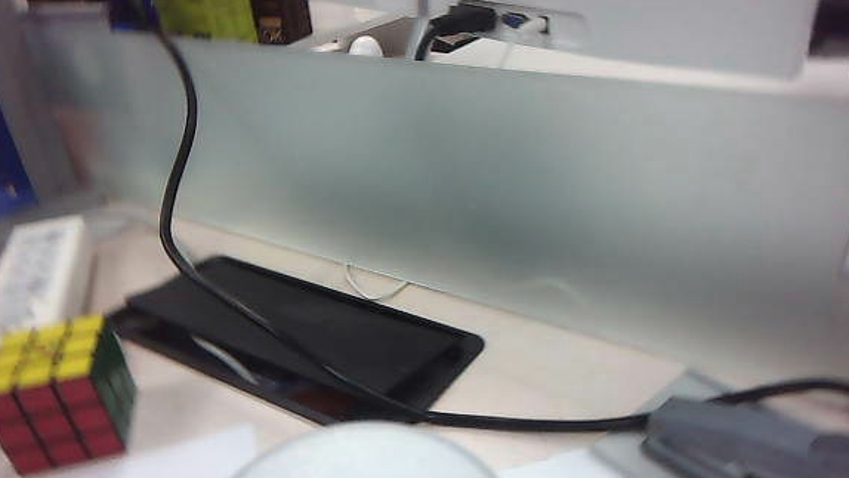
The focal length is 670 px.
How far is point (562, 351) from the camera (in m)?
0.424
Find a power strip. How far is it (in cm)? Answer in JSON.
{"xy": [36, 287], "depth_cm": 45.7}
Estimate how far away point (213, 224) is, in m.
0.613
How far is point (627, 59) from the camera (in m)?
0.470
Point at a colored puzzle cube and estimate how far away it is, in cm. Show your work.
Location: (55, 391)
Edges: (40, 328), (70, 462)
Size in pixels = sqrt((70 - 40)^2 + (462 - 328)^2) = 137 px
Physical size ≈ 7.7 cm
Distance = focal length * physical size / size in pixels = 670 * 7.7 / 137 = 37.7 cm
